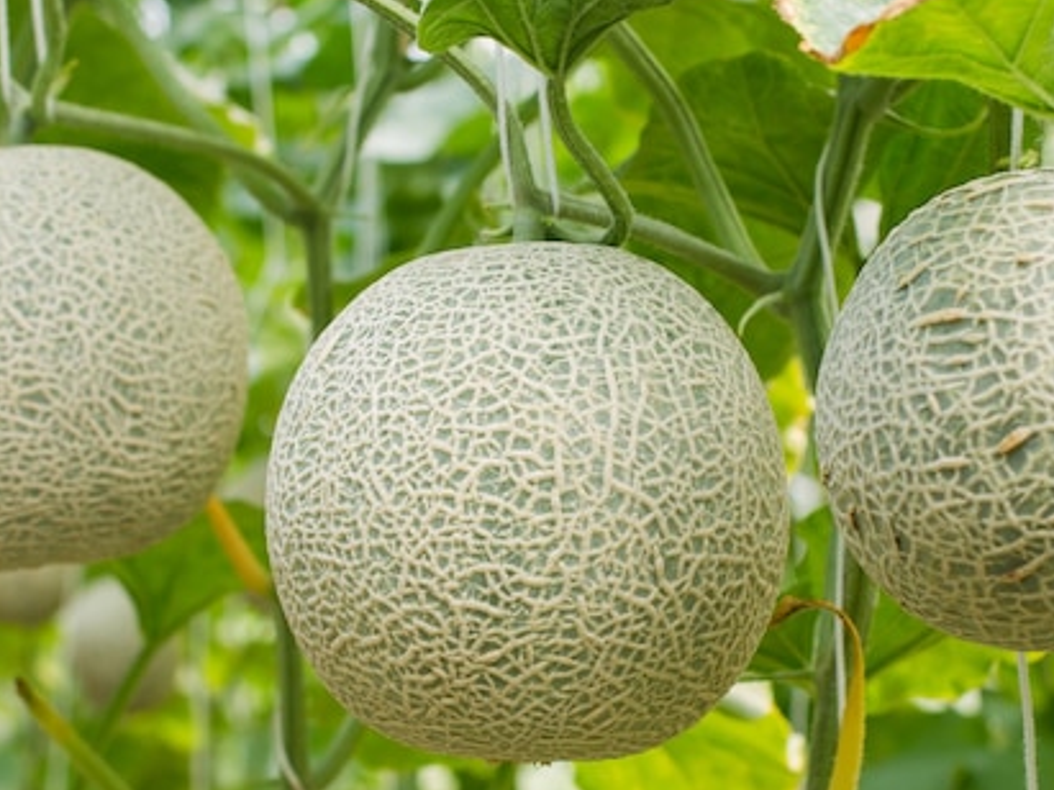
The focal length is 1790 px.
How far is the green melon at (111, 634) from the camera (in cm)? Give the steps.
Edges: (105, 576), (105, 706)
Real span: about 11.8 cm
Span in pixels = 706 - 576 = 130 px
Distance = focal length * real span / span in pixels = 1790 * 11.8 / 130 = 162.5 cm
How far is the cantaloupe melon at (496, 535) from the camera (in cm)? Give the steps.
Edges: (265, 502), (789, 502)
Real span: about 17.1 cm
Span in pixels = 789 - 265 = 524 px
Distance = focal length * real span / span in pixels = 1790 * 17.1 / 524 = 58.4 cm
